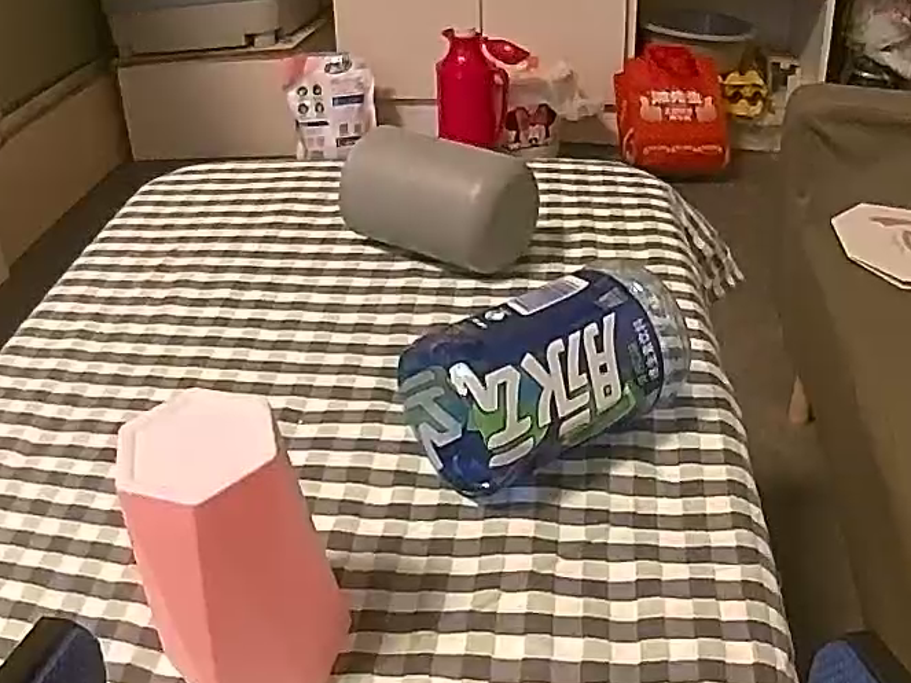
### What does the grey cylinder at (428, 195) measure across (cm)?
Approximately 6.7 centimeters

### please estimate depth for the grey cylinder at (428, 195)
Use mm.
Approximately 467 millimeters

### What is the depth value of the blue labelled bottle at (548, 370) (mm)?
Approximately 322 millimeters

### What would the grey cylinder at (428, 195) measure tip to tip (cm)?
Approximately 11.7 centimeters

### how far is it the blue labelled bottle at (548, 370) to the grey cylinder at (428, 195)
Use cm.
Approximately 18.4 centimeters

